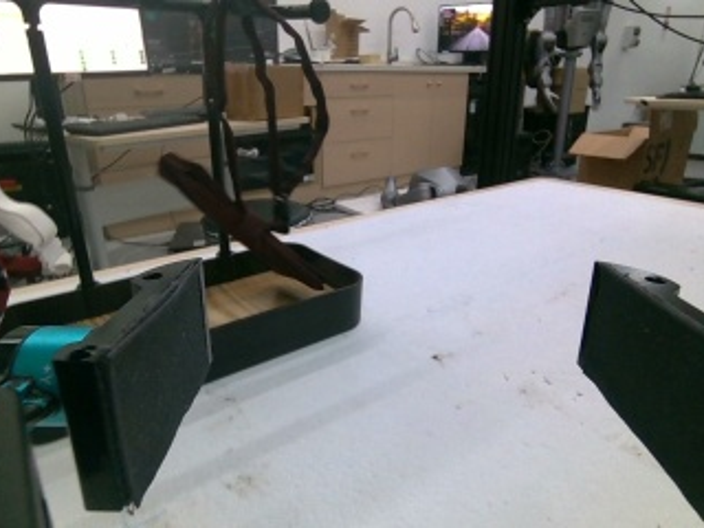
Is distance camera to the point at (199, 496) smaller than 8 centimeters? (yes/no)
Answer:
no
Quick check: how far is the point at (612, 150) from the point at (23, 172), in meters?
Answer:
2.740 meters
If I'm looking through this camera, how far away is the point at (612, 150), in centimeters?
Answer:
208.5 centimeters
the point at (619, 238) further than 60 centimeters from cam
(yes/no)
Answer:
no
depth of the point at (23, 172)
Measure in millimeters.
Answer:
2283 millimeters
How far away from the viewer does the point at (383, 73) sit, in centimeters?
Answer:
301.0 centimeters
